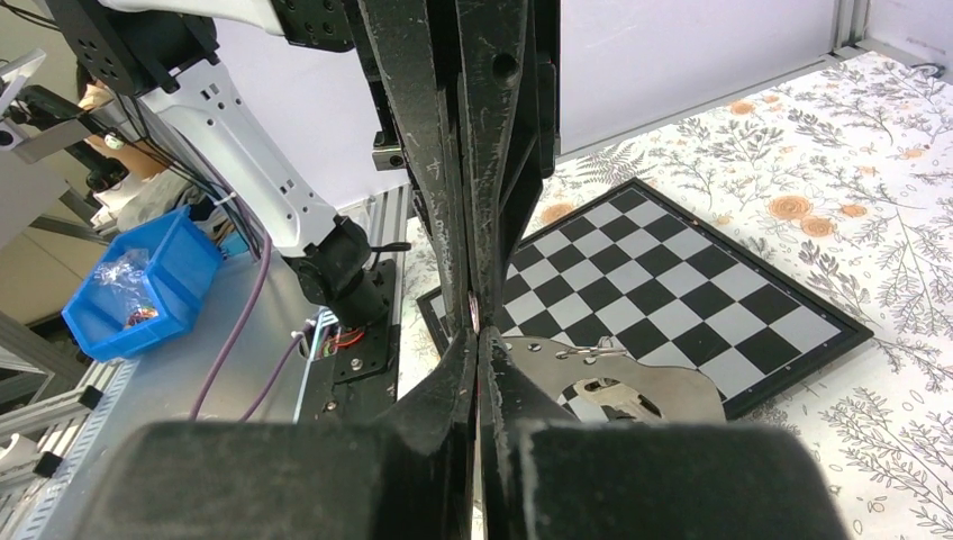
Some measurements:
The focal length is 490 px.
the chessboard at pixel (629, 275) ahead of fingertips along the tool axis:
9.5 inches.
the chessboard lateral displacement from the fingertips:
6.1 inches right.
